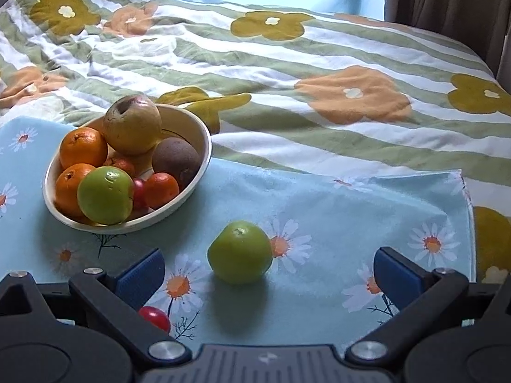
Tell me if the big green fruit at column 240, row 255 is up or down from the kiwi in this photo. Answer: down
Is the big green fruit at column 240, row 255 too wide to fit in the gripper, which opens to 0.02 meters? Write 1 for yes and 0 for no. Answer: 1
